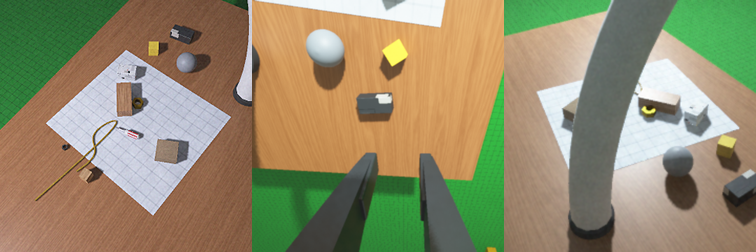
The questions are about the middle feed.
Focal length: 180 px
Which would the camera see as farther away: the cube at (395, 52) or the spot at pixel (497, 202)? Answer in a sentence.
Between the cube at (395, 52) and the spot at pixel (497, 202), the object deeper in the scene is the spot at pixel (497, 202).
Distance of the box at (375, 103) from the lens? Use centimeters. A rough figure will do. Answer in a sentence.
In camera coordinates, the box at (375, 103) has a depth of 41 cm.
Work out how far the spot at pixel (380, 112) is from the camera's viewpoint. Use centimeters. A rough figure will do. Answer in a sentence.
In camera coordinates, the spot at pixel (380, 112) has a depth of 42 cm.
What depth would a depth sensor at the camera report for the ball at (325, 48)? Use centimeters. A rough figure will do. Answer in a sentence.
From the viewpoint of this photo, the ball at (325, 48) is 34 cm away.
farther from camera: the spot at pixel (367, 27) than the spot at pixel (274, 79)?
no
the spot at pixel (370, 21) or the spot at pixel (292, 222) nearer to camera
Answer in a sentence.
Of the spot at pixel (370, 21) and the spot at pixel (292, 222), nearest the camera position is the spot at pixel (370, 21).
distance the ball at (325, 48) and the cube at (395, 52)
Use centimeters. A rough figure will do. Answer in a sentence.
The Euclidean distance from the ball at (325, 48) to the cube at (395, 52) measures 12 cm.
